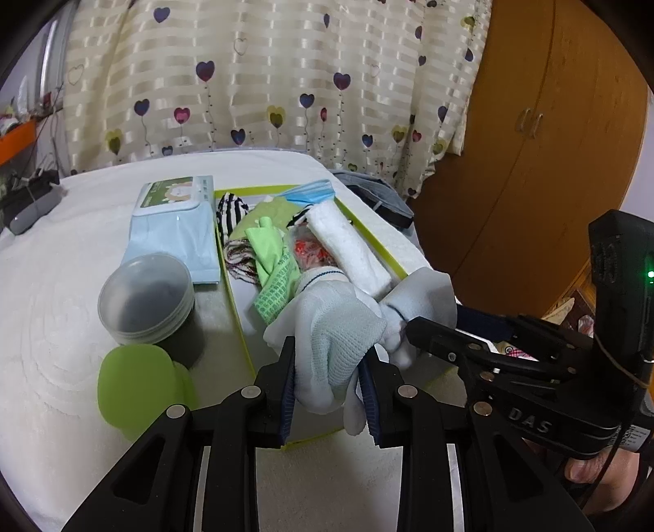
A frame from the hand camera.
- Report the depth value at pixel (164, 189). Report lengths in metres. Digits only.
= 0.196
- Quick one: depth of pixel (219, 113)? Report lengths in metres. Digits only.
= 0.538
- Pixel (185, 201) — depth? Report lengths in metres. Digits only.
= 0.181
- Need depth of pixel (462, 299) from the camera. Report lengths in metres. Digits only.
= 0.957
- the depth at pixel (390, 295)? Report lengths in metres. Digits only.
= 0.170
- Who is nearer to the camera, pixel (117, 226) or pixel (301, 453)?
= pixel (301, 453)
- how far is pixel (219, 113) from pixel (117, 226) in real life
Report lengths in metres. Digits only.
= 0.485
